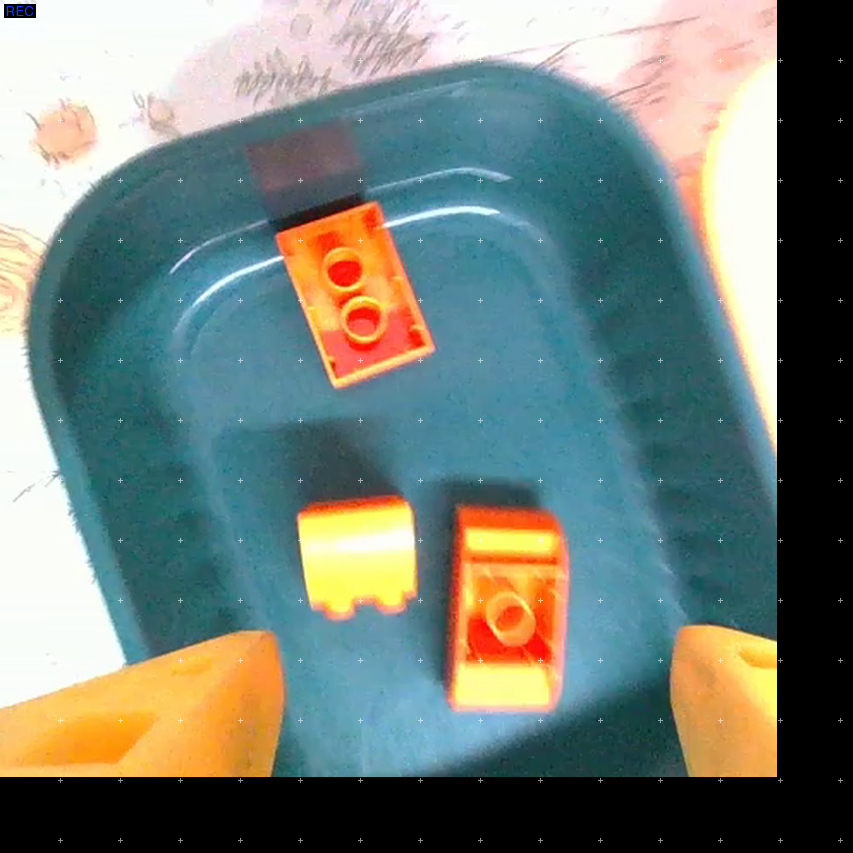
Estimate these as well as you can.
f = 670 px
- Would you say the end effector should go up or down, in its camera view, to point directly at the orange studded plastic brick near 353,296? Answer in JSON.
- {"answer": "up"}
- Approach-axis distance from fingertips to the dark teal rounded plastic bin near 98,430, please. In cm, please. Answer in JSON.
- {"answer_cm": 7.2}
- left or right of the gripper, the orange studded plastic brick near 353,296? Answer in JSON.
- {"answer": "left"}
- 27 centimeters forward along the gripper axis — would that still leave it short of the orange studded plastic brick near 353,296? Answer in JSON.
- {"answer": false}
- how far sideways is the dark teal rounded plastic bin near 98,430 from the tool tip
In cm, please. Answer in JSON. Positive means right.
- {"right_cm": -9.0}
